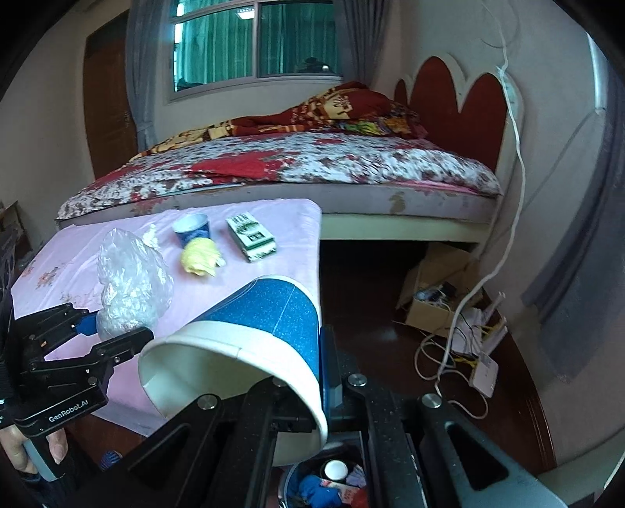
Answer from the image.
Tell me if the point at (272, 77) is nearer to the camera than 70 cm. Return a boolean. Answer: false
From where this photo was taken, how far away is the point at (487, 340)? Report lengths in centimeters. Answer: 66.6
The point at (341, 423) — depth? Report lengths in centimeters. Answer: 6.9
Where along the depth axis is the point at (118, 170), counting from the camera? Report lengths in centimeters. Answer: 91.0
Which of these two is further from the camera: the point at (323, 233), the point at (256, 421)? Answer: point at (323, 233)
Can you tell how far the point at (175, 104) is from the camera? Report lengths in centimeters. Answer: 149.4
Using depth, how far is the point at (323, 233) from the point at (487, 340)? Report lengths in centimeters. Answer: 70.0
